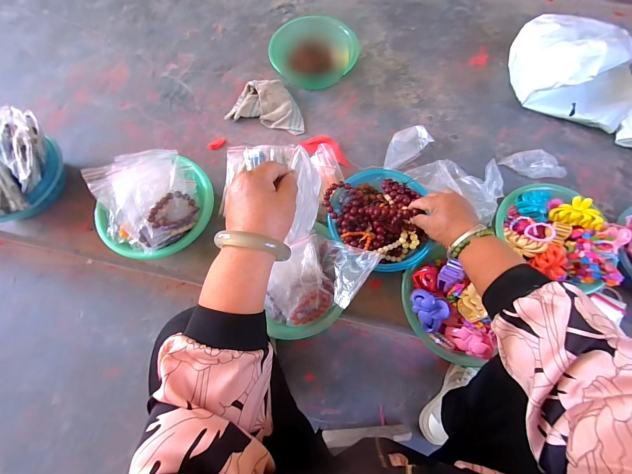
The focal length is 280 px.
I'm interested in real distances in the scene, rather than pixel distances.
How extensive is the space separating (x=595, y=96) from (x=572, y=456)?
3.044ft

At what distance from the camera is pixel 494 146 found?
29.21 inches

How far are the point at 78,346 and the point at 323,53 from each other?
3.394 ft

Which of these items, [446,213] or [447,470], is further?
[446,213]

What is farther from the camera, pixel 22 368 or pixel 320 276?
pixel 22 368

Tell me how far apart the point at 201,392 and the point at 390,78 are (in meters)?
0.868

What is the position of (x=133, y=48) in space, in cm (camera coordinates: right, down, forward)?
(-55.4, -57.4, 85.0)

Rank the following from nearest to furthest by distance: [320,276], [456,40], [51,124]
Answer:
[320,276] < [51,124] < [456,40]

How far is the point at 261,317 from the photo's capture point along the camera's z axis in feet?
0.958

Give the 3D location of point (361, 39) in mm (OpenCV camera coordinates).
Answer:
(140, -613, 867)

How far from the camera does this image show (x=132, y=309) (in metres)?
0.788

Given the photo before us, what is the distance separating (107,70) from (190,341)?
991mm

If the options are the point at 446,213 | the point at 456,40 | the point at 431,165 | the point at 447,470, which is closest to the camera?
the point at 447,470

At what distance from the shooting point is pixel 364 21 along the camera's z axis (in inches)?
35.57

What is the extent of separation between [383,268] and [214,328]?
38.3 cm

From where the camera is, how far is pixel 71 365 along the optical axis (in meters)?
0.736

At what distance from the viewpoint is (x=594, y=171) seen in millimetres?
732

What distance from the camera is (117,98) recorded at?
80.5 cm

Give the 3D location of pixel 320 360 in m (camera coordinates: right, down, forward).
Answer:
(0.011, 0.327, 0.738)

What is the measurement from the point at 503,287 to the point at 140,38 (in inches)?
45.15

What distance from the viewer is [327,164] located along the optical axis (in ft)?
2.246

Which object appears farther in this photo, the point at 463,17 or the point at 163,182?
the point at 463,17

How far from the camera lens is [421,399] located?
0.703 meters
